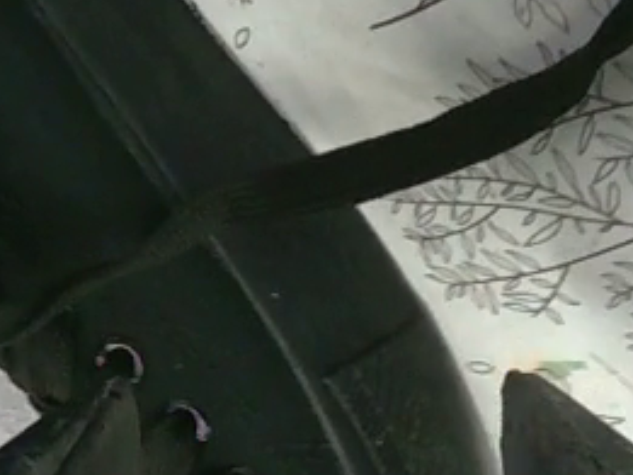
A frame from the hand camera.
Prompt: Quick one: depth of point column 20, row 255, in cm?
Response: 19 cm

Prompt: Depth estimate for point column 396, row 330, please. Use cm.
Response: 19 cm

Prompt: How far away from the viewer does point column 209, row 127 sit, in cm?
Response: 19 cm

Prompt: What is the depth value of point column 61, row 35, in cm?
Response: 18 cm

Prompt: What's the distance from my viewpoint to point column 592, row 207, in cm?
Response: 15 cm

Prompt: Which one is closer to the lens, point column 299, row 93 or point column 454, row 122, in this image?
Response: Point column 454, row 122

